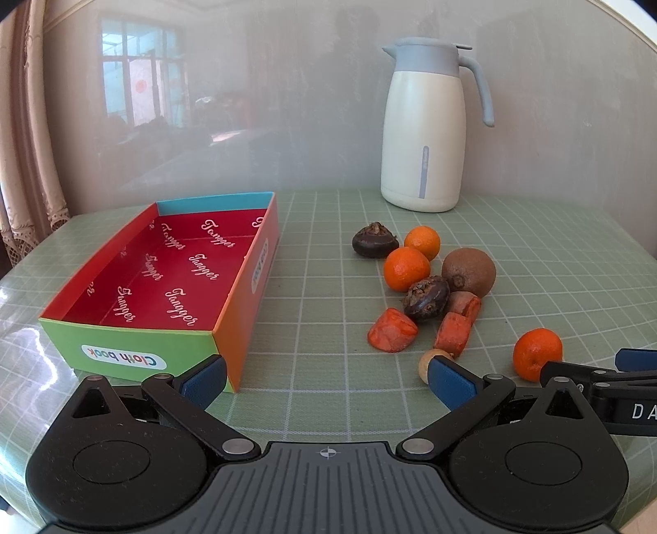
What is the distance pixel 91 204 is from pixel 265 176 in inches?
17.26

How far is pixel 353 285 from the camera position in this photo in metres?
0.29

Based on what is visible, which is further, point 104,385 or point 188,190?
point 188,190

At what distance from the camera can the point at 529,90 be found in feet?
1.31

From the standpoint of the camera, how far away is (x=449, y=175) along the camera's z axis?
1.299 ft

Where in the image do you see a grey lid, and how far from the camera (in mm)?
[426, 42], 298 mm

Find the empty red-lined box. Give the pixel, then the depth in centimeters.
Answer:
(164, 279), 29.4 centimeters

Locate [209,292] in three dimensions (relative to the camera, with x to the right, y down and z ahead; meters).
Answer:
(-0.113, 0.007, 0.276)

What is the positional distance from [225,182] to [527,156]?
1.936ft

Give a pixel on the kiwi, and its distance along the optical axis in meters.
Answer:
(469, 272), 0.237 meters

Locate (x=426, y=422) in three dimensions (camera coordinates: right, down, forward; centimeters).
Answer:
(5.9, 8.3, 16.6)

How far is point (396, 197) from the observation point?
433mm

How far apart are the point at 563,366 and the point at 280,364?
0.590ft

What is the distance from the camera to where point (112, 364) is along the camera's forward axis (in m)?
0.17

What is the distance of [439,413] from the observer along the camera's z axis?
6.71 inches

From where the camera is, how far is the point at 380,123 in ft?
1.54

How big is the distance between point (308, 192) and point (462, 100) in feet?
0.95

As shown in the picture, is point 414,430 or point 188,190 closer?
point 414,430

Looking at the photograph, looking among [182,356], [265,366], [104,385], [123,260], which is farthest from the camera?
[123,260]

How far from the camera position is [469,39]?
36.2 cm

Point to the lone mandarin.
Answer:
[537,353]
